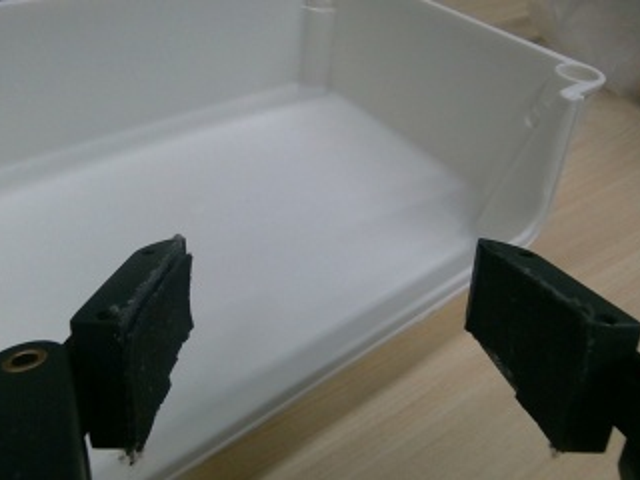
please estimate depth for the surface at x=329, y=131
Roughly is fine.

28 cm, roughly.

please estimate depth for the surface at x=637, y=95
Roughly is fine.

34 cm, roughly.

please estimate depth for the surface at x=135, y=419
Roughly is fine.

7 cm, roughly.

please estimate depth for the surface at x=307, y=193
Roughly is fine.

24 cm, roughly.

